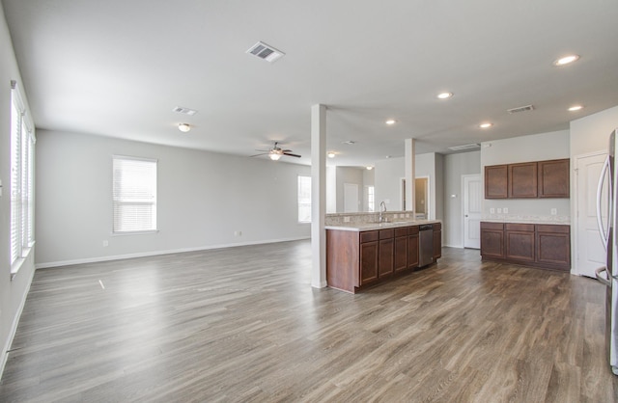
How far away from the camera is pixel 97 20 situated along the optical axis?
230 centimetres

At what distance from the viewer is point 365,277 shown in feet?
13.5

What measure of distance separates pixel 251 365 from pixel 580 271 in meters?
5.80

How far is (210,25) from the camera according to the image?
235 cm

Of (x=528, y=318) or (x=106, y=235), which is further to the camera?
(x=106, y=235)

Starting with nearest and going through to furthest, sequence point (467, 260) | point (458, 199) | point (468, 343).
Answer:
point (468, 343) → point (467, 260) → point (458, 199)

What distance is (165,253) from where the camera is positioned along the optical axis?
7199 millimetres

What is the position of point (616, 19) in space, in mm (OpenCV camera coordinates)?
(2423, -1434, 2289)

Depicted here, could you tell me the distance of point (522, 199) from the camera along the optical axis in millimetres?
6098

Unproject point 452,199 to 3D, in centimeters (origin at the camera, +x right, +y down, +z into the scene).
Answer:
(406, -7, 823)

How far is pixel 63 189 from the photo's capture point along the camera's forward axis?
5.86m

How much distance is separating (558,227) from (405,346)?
4.78 m

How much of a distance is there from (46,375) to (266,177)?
24.6ft

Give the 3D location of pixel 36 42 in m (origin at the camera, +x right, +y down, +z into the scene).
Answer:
(-2.47, -1.44, 2.63)

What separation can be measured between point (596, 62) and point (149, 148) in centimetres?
787

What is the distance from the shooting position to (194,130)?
5.77 m

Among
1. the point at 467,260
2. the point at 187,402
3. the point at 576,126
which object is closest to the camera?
the point at 187,402

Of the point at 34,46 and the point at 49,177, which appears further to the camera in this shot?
the point at 49,177

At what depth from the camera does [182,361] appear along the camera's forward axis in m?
2.31

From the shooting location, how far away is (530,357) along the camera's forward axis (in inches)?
92.5

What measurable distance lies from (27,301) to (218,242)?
15.1 ft

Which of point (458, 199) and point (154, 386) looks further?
point (458, 199)

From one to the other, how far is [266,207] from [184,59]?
6602 mm
